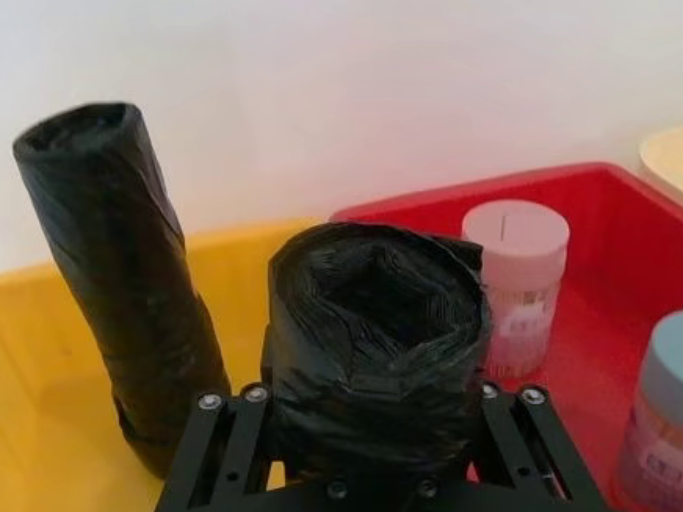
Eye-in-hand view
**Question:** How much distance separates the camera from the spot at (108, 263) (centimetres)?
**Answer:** Around 22.1 cm.

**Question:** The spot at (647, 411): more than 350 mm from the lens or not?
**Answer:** No.

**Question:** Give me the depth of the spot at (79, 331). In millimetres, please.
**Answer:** Around 355 mm.

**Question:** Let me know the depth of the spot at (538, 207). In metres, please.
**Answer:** Around 0.326 m.

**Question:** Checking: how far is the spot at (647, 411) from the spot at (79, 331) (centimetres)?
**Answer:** Around 29.7 cm.

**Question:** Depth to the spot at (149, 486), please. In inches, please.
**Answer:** Around 11.5 in.

